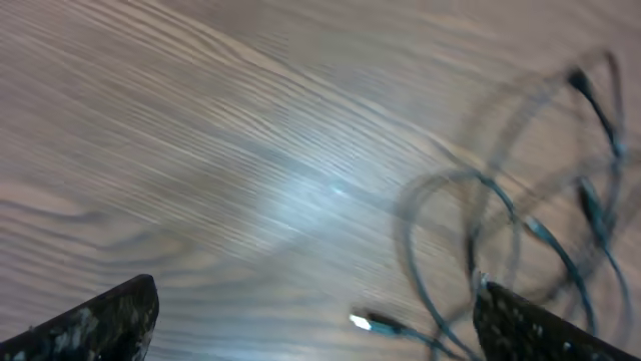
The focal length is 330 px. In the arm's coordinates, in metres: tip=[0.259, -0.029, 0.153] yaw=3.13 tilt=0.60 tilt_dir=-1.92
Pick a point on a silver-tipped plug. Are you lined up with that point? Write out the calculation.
Silver-tipped plug: at (366, 321)
Going straight down, the gripper lands at: (272, 246)
Error right in the picture ~ 0.077 m
Error up in the picture ~ -0.061 m
Picture right, in the arm's axes = (cos(yaw), sin(yaw)) = (cos(3.13), sin(3.13)) = (-1.000, 0.012)
Picture up, in the arm's axes = (-sin(yaw), cos(yaw)) = (-0.012, -1.000)
Move = error right * picture right + error up * picture up = 0.077 * (-1.000, 0.012) + (-0.061) * (-0.012, -1.000) = (-0.076, 0.062) m
New position = tip + move = (0.259, -0.029) + (-0.076, 0.062) = (0.183, 0.033) m
Length of the move = sqrt((-0.076)**2 + 0.062**2) = 0.098 m
Lined up (within 0.02 m)? 0.098 >= 0.02, so no
